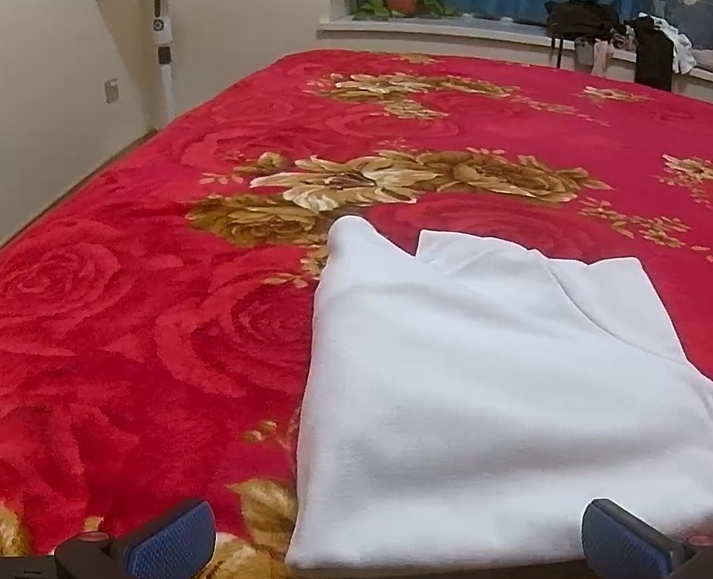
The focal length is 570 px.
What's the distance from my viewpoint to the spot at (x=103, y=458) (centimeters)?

Close to 29.7 centimeters.

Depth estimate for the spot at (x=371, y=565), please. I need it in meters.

Close to 0.230 meters.

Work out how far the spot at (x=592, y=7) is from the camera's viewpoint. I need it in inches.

Somewhere near 77.1 inches.

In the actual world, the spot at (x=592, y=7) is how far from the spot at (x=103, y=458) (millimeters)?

The distance is about 2342 millimeters.

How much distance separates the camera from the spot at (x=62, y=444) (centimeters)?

I'd say 30.3 centimeters.

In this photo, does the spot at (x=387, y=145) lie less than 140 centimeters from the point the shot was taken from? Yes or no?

Yes.

